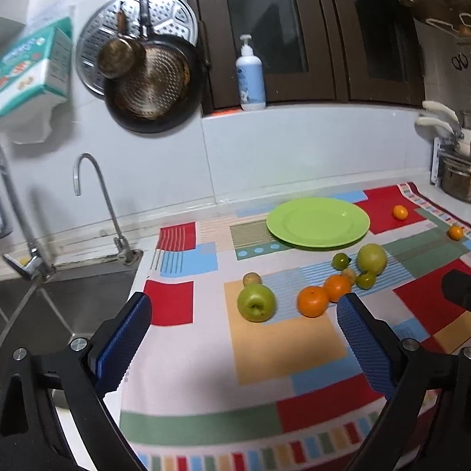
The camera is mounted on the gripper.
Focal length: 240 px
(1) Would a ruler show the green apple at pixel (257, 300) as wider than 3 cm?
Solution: yes
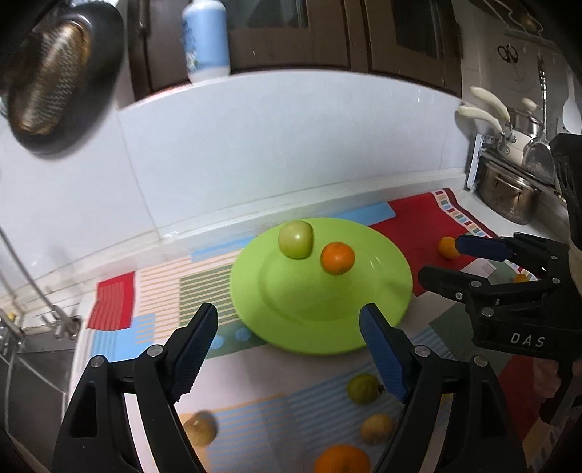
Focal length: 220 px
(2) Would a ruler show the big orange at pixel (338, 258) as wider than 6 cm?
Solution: no
